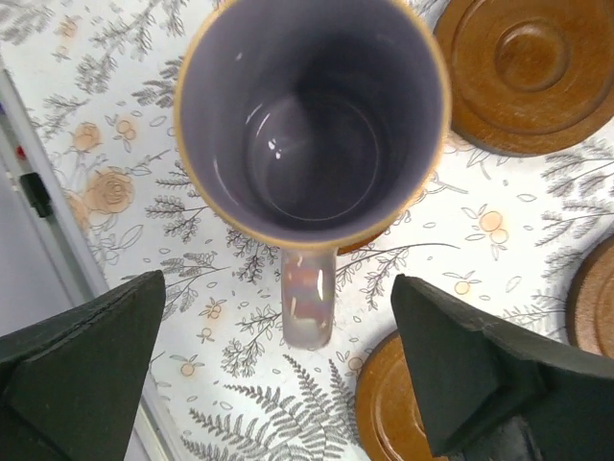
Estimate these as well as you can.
From the end effector fingertips to the coaster at (541,55) it is 0.21 meters.
